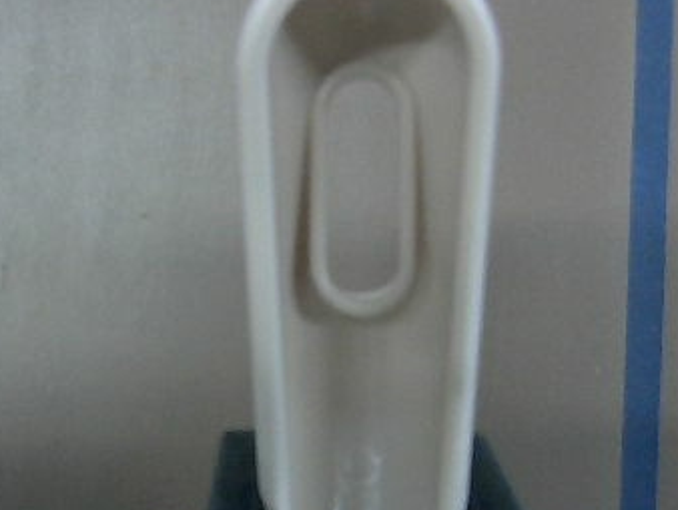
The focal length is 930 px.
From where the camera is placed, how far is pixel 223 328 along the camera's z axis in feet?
0.814

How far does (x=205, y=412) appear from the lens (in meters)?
0.247

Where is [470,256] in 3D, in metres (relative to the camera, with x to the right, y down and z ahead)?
(0.025, 0.000, 0.176)

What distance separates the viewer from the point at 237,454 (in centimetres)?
14.0

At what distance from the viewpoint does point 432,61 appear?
0.579 feet

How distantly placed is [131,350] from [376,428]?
0.109 metres

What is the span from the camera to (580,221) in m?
0.252

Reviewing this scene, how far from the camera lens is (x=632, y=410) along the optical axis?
250 mm

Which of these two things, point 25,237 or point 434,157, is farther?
point 25,237

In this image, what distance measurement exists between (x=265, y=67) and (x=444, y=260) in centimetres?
5.6

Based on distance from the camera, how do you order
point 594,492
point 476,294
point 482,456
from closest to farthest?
point 482,456, point 476,294, point 594,492

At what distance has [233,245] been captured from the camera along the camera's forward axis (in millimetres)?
250

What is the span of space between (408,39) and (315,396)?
0.067m

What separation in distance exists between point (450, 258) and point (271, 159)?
0.156 feet

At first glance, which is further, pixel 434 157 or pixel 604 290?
pixel 604 290

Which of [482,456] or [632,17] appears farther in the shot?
[632,17]

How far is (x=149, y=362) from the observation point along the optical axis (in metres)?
0.247

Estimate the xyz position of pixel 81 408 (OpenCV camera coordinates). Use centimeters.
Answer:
(-7.0, 4.2, 24.7)

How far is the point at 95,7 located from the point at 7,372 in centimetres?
10.3

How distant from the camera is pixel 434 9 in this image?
171 millimetres

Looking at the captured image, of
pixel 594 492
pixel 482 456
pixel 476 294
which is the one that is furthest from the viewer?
pixel 594 492

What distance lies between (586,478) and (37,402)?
0.148 metres

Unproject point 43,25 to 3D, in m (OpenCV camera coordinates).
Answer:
(-0.081, -0.063, 0.251)
